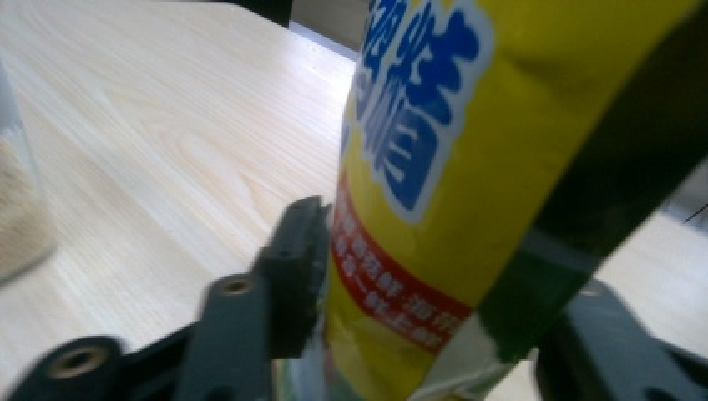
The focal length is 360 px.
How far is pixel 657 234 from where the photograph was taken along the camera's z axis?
35.8cm

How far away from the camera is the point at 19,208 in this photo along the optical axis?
0.148 m

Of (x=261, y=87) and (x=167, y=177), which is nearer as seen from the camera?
(x=167, y=177)

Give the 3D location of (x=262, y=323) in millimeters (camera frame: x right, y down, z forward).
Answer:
(-15, 20, 60)

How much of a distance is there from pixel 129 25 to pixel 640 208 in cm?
52.7

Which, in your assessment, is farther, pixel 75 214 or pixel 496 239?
pixel 75 214

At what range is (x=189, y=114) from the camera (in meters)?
0.303

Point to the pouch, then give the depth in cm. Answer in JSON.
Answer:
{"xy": [468, 186], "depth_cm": 4.3}

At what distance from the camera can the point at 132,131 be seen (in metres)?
0.265

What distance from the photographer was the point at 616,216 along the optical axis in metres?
0.042

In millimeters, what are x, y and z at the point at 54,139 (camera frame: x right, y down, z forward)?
(-197, -40, 237)

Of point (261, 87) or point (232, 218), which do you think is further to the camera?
point (261, 87)

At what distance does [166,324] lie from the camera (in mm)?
161

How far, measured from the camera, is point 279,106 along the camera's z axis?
0.361 metres

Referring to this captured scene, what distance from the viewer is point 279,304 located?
7.3cm

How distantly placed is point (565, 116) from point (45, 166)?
0.273 m

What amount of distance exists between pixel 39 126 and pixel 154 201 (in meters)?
0.108

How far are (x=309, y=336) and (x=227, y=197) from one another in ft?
0.590
